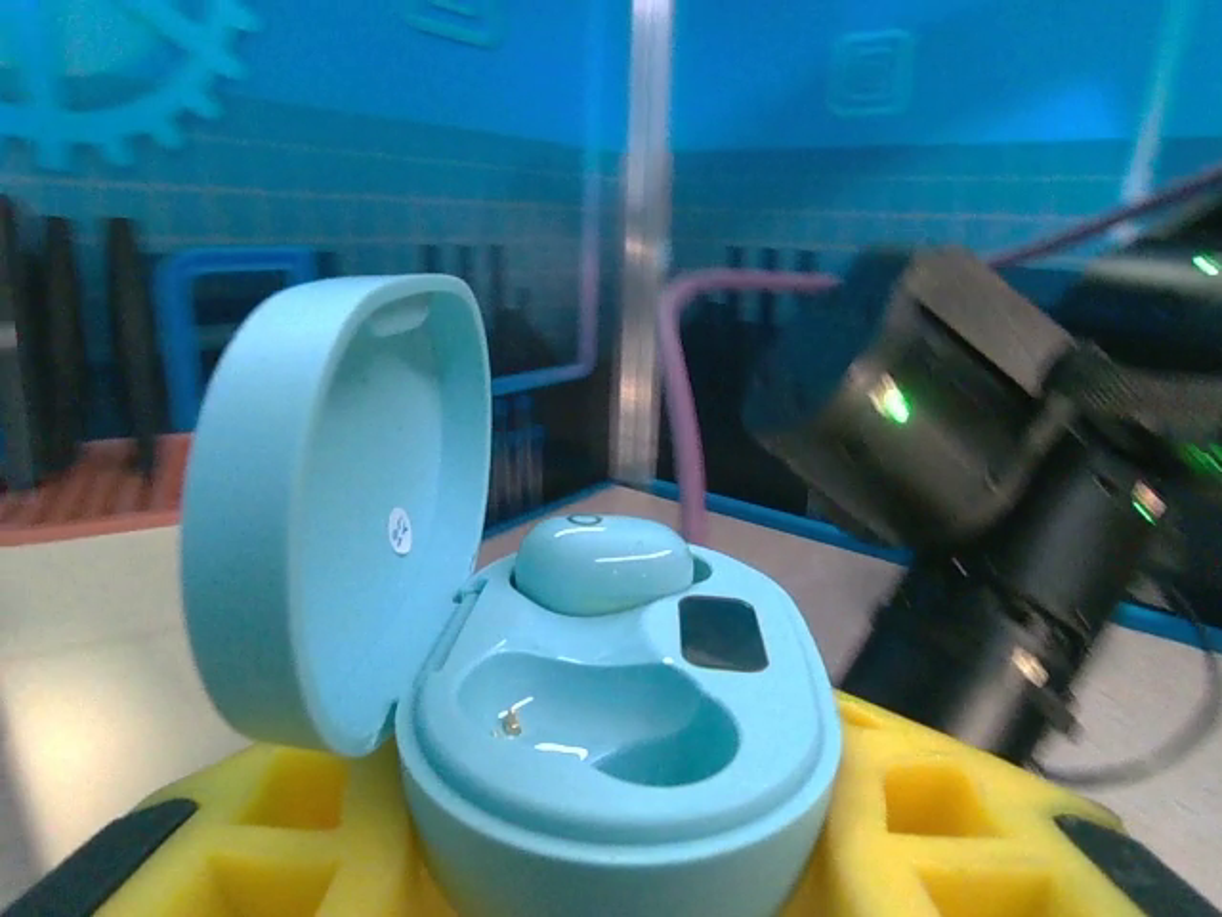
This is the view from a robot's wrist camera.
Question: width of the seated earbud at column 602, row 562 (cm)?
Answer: 1.2 cm

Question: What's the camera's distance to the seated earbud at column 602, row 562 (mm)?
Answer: 82 mm

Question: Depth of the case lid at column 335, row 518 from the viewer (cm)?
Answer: 6.7 cm

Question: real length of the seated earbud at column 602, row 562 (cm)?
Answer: 2.0 cm

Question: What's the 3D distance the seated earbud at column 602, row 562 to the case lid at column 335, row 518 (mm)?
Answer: 29 mm

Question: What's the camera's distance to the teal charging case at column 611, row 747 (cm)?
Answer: 6.7 cm

